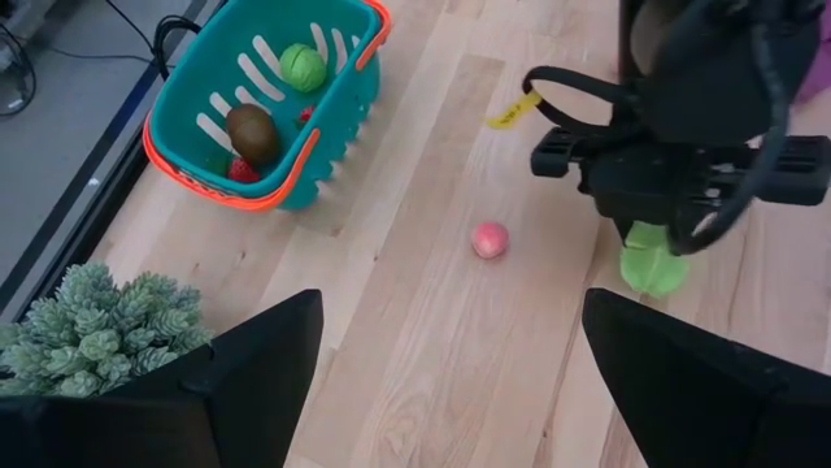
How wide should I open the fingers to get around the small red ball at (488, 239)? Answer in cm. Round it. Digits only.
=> 3
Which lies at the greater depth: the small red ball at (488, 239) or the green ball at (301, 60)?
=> green ball
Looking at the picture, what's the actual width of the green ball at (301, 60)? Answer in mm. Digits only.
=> 50
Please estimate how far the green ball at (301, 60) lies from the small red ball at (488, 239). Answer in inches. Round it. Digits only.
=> 11
